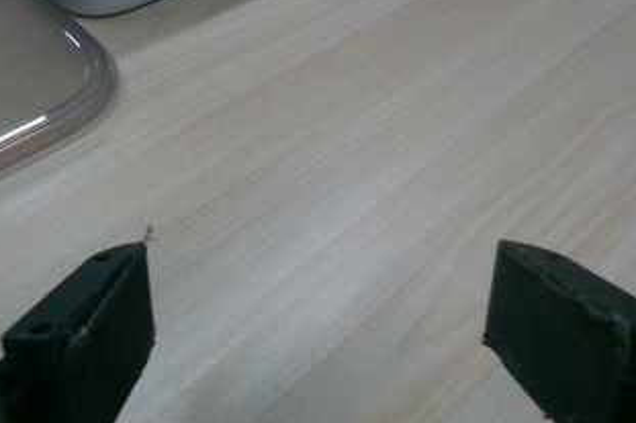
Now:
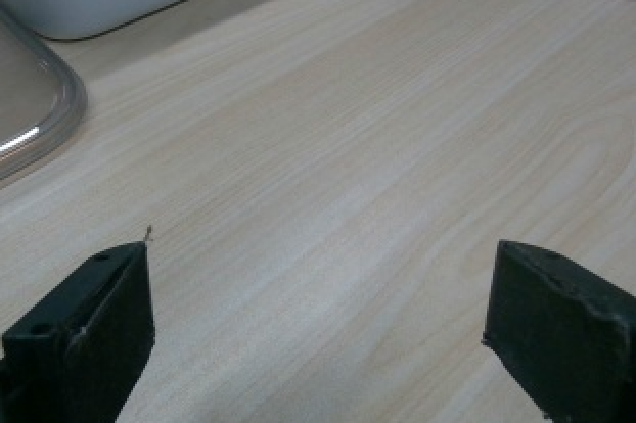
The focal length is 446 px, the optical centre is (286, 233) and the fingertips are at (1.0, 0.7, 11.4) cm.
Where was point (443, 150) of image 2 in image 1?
[478, 132]
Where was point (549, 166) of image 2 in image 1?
[585, 150]
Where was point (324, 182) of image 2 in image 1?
[358, 162]
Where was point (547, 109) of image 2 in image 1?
[583, 93]
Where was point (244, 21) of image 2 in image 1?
[273, 0]
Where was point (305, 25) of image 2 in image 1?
[335, 5]
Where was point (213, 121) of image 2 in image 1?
[245, 99]
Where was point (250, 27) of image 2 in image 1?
[279, 6]
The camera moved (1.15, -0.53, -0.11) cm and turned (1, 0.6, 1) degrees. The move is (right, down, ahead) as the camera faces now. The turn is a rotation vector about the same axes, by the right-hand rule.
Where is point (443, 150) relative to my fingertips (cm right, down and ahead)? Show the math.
In image 1: (478, 132)
Lens distortion: small
Without the rotation = (478, 132) rotated by (-1, -0.6, -1) degrees = (470, 137)
Parallax in x = 470 − 443 = 27 px
Pixels from centre = 470 − 286 = 184 px
Depth = (focal length × move right − pixels from centre × move ahead) / parallax = (446 × 1.15 − 184 × (-0.11)) / 27 = (512.9 − (-20.24)) / 27 = 533.14 / 27 = 19.7 cm
Right of the camera = (x − centre x) × depth / focal length = (443 − 286) × 19.7 / 446 = 6.9 cm
Down from the camera = (y − centre y) × depth / focal length = (150 − 233) × 19.7 / 446 = -3.7 cm
Offset = (right, down, depth) − fingertips = (6.9, -3.7, 19.7) − (1.0, 0.7, 11.4) = (5.9, -4.4, 8.3) cm
Between the fingers? no
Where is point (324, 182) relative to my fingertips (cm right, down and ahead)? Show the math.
In image 1: (358, 162)
Lens distortion: small
Without the rotation = (358, 162) rotated by (-1, -0.6, -1) degrees = (352, 169)
Parallax in x = 352 − 324 = 28 px
Pixels from centre = 352 − 286 = 66 px
Depth = (focal length × move right − pixels from centre × move ahead) / parallax = (446 × 1.15 − 66 × (-0.11)) / 28 = (512.9 − (-7.26)) / 28 = 520.16 / 28 = 18.6 cm
Right of the camera = (x − centre x) × depth / focal length = (324 − 286) × 18.6 / 446 = 1.6 cm
Down from the camera = (y − centre y) × depth / focal length = (182 − 233) × 18.6 / 446 = -2.1 cm
Offset = (right, down, depth) − fingertips = (1.6, -2.1, 18.6) − (1.0, 0.7, 11.4) = (0.6, -2.8, 7.2) cm
Between the fingers? no
